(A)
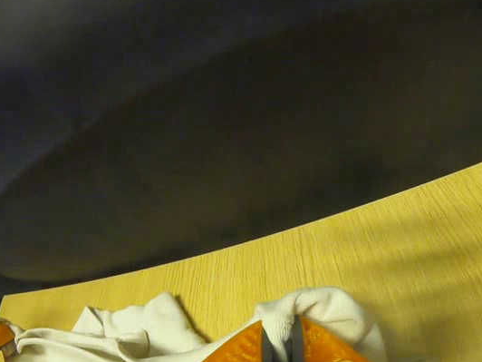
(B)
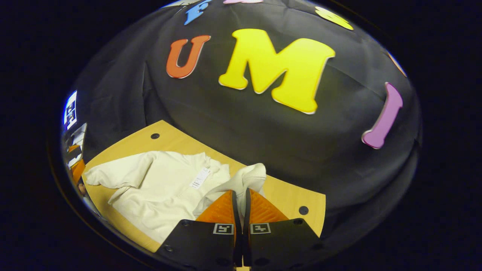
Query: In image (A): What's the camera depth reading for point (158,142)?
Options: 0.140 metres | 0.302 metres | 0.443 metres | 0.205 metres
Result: 0.205 metres
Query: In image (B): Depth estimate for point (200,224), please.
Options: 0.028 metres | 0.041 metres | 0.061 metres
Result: 0.061 metres
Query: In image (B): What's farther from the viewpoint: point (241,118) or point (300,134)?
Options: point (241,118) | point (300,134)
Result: point (241,118)
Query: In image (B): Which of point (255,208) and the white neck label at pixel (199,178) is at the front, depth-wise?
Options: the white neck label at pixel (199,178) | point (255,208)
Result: point (255,208)
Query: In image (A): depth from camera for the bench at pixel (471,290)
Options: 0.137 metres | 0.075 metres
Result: 0.137 metres
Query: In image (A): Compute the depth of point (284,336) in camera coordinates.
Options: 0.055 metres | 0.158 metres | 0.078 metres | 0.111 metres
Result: 0.111 metres
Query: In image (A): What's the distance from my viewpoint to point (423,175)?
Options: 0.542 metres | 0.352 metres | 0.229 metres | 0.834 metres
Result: 0.229 metres
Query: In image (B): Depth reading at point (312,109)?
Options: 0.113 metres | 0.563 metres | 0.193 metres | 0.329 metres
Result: 0.329 metres
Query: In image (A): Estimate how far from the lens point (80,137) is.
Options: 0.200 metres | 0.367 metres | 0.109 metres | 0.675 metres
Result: 0.200 metres
